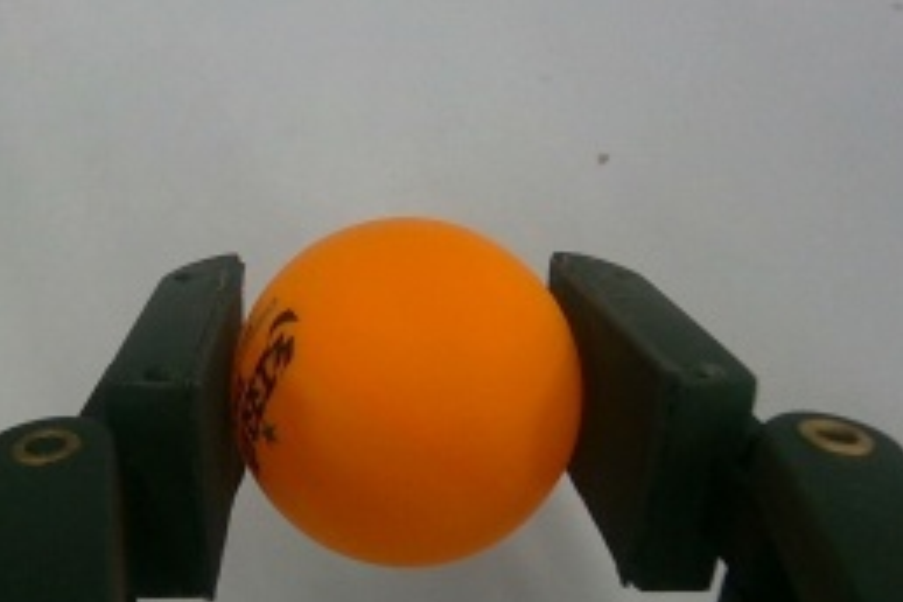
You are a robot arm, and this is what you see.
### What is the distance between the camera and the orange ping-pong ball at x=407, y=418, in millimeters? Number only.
82

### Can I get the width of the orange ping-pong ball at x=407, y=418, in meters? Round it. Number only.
0.04

